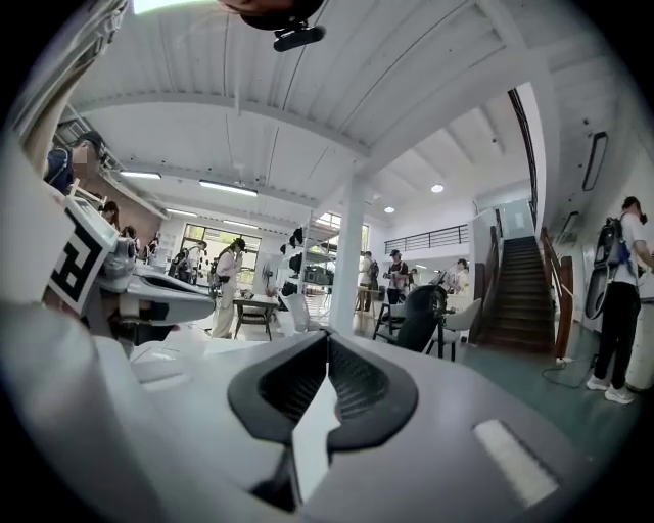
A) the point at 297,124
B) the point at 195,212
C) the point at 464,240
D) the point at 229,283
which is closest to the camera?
the point at 297,124

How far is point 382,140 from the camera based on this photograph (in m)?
1.529

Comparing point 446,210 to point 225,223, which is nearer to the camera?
point 225,223

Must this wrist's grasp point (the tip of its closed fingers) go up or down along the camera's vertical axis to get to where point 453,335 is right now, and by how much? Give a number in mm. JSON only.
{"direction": "down", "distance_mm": 654}

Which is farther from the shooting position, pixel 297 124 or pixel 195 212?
pixel 195 212

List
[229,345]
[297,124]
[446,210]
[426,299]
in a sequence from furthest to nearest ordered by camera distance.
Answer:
[446,210], [297,124], [426,299], [229,345]

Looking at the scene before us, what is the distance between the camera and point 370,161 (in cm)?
172.2

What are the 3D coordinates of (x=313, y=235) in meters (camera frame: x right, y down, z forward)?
(-0.318, -0.362, 2.623)

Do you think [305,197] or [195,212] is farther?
[195,212]

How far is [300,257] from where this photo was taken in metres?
1.925

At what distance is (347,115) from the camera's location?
52.49 inches

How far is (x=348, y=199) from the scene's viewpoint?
198.7 centimetres

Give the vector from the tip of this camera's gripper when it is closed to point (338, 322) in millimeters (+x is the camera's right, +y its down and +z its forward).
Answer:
(93, 738, 1644)

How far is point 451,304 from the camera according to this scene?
2.300 m

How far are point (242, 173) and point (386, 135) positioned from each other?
2586 mm

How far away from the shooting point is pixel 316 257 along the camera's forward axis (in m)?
2.159

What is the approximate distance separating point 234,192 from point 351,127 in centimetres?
314.6

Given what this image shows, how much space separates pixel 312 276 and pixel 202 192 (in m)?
3.931

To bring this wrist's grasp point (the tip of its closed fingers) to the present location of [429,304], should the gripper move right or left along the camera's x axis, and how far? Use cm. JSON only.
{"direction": "right", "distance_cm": 50.8}

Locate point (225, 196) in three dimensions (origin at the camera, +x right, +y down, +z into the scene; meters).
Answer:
(-2.805, -1.578, 3.431)

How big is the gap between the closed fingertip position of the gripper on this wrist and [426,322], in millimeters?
799

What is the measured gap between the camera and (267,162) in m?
2.226

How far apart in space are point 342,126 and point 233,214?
4.107m

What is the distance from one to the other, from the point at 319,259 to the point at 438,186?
6.053m

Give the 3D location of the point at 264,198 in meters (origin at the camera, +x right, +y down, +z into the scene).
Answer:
(-1.668, -1.429, 3.489)

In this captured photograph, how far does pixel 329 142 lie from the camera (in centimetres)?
156.6

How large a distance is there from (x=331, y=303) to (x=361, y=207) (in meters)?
1.336
